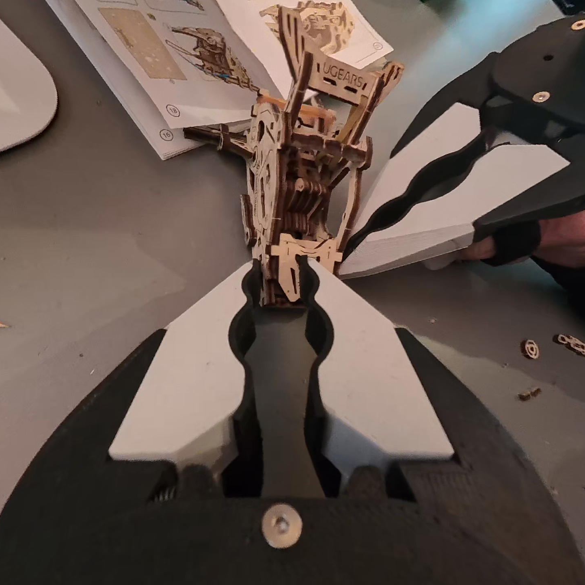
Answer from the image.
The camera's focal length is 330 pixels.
What is the distance between the open instruction booklet near (164, 6) and the grey bench near (63, 267), measured point to point? Answer: 15.1 cm
Say the depth of the open instruction booklet near (164, 6). Answer: 17.5 cm
distance camera the grey bench near (63, 267) Answer: 12.9 cm
